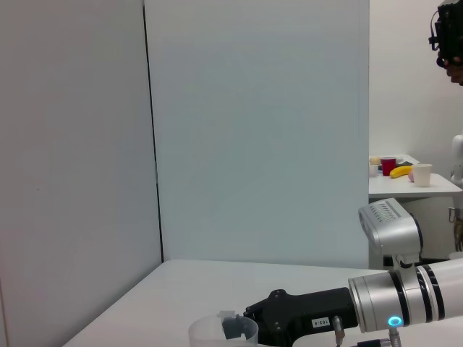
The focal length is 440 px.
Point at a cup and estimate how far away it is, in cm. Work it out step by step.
Pixel: (422, 170)
Endpoints: (422, 163), (422, 186)
Size in the image = 186 - 163 = 23 px
True size ≈ 8.8 cm
Distance = focal length × true size / size in the image = 440 × 8.8 / 23 = 168.3 cm
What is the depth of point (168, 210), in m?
0.875
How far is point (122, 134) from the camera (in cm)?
74.0
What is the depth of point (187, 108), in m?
0.827
